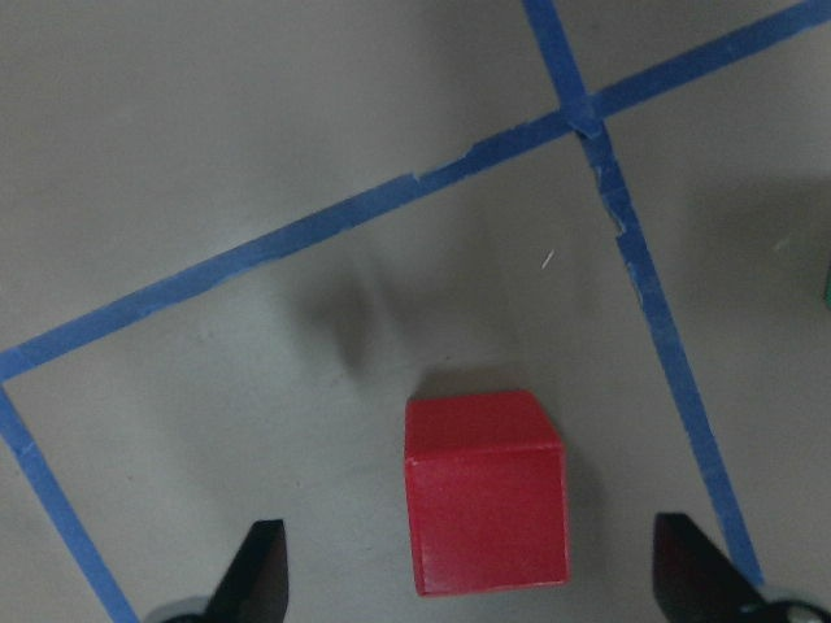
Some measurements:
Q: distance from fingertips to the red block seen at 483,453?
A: 3.0 centimetres
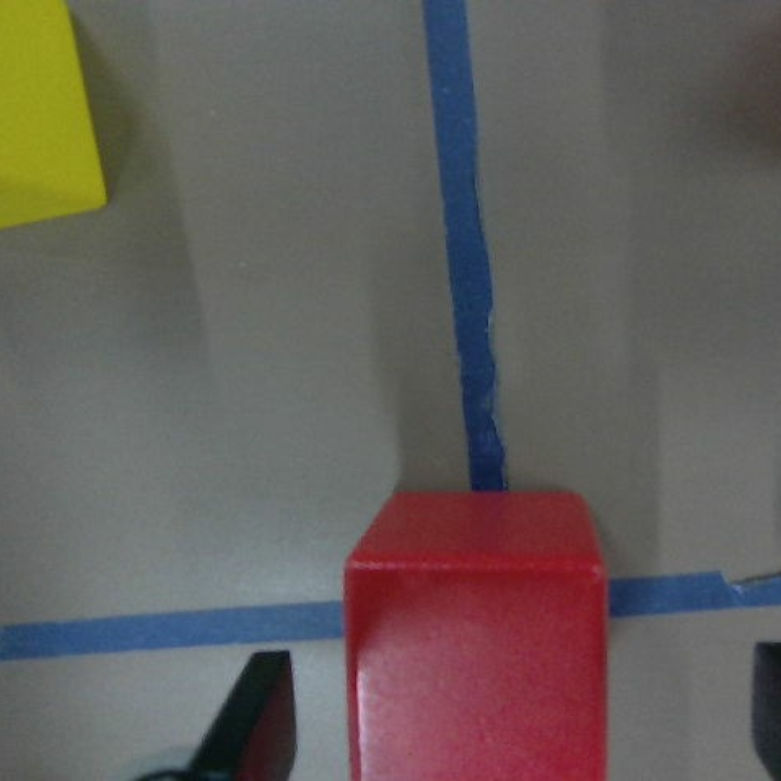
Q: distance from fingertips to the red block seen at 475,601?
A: 2.9 centimetres
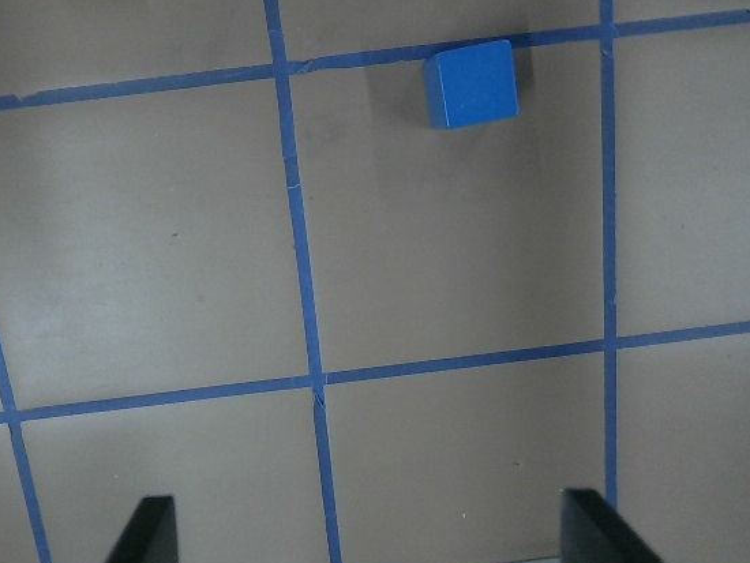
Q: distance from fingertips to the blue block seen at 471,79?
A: 32.7 centimetres
